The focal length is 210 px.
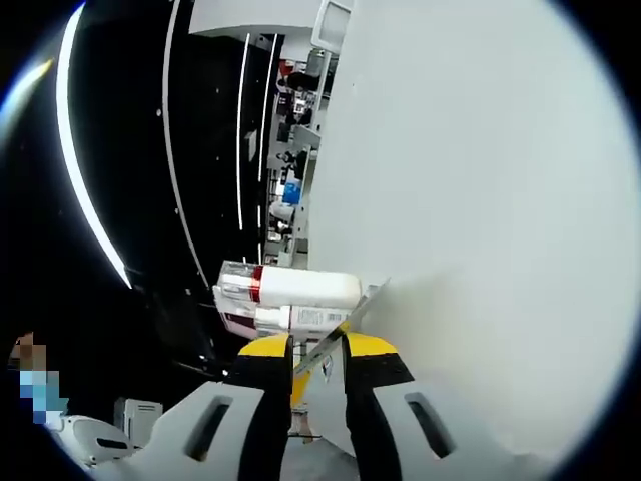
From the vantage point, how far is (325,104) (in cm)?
211.6

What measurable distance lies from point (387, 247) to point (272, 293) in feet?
0.424

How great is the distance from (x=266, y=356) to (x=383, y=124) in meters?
0.263

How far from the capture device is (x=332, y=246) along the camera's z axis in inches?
18.58

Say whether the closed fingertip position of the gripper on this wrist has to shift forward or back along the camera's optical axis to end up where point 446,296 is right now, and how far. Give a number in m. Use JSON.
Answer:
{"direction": "back", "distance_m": 0.021}

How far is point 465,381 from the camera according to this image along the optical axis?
0.071m

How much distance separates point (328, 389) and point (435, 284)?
1.111ft

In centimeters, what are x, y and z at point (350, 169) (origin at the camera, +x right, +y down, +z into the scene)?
(6.0, -13.2, 37.6)

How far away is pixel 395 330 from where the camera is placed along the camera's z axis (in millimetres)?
158

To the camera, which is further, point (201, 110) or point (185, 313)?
point (201, 110)

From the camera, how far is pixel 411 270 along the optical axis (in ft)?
0.495

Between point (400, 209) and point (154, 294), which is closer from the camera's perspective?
point (400, 209)

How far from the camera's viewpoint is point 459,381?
0.075 metres

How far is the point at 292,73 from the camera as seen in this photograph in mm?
3030

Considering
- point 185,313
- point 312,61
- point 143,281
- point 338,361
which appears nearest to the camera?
point 338,361

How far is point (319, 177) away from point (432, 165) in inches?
31.39

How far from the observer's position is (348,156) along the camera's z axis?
0.404 m

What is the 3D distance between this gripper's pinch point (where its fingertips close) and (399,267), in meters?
0.079

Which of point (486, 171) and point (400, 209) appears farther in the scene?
point (400, 209)

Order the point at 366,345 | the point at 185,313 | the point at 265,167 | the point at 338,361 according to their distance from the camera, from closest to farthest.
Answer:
the point at 366,345 < the point at 338,361 < the point at 185,313 < the point at 265,167

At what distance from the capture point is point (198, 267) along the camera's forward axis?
3688 mm

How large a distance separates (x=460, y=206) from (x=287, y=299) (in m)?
0.188

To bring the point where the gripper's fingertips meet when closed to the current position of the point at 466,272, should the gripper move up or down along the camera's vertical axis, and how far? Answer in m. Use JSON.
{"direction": "up", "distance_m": 0.038}

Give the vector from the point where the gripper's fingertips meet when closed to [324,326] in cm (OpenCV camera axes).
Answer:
(-0.5, 3.8, 9.1)

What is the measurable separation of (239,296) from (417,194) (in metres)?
0.232

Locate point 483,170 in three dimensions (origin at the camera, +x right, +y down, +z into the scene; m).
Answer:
(0.088, -0.037, 0.083)

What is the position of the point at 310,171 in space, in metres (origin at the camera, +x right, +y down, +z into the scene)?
(-0.103, -1.018, 3.011)
